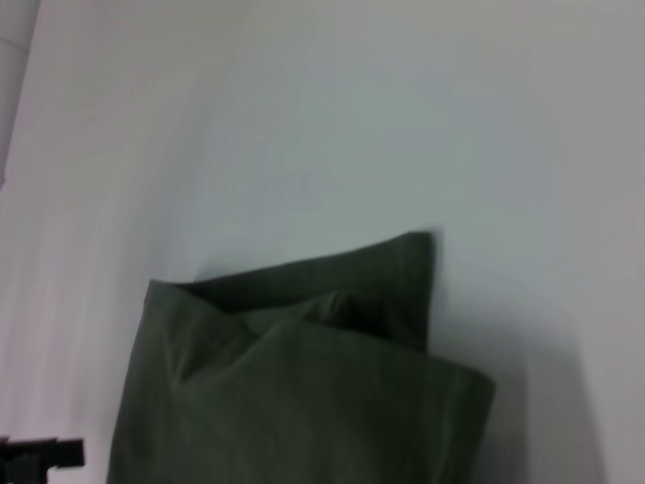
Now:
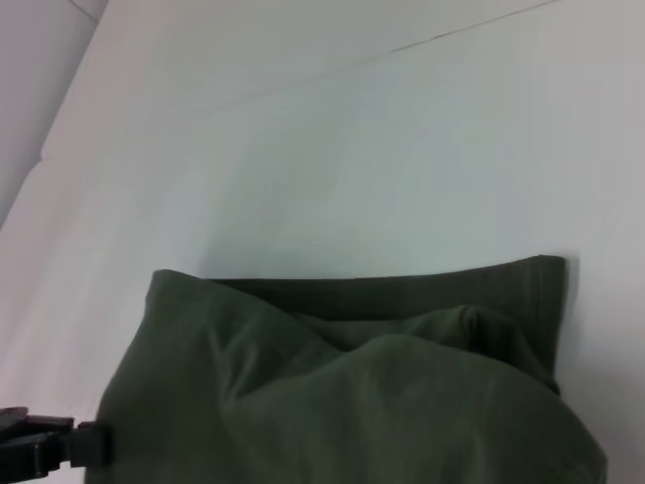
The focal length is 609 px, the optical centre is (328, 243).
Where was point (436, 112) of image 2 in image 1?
[264, 55]
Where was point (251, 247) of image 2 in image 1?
[160, 197]
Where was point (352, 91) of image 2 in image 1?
[211, 54]
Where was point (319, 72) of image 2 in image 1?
[189, 46]
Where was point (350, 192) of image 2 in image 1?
[218, 133]
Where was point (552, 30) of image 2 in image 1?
out of view
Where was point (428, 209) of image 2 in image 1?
[265, 128]
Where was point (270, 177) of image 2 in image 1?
[166, 140]
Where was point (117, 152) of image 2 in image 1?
[60, 156]
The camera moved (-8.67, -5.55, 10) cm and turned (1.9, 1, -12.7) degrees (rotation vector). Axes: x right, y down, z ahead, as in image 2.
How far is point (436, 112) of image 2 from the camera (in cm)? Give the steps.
Match in image 1: (264, 55)
Lens distortion: small
Without the rotation = (264, 55) rotated by (-1.9, -1, 12.7) degrees = (294, 66)
Parallax in x = 294 - 436 = -142 px
Pixels from centre = 294 - 328 = -34 px
Depth = (focal length · move right - pixels from centre · move ahead) / parallax = (609 · (-8.67) - (-34) · 10) / (-142) = (-5280.03 - (-340)) / (-142) = -4940.03 / (-142) = 34.8 cm
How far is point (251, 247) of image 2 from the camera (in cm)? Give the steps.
Match in image 1: (160, 197)
Lens distortion: small
Without the rotation = (160, 197) rotated by (-1.9, -1, 12.7) degrees = (161, 180)
Parallax in x = 161 - 251 = -90 px
Pixels from centre = 161 - 328 = -167 px
Depth = (focal length · move right - pixels from centre · move ahead) / parallax = (609 · (-8.67) - (-167) · 10) / (-90) = (-5280.03 - (-1670)) / (-90) = -3610.03 / (-90) = 40.1 cm
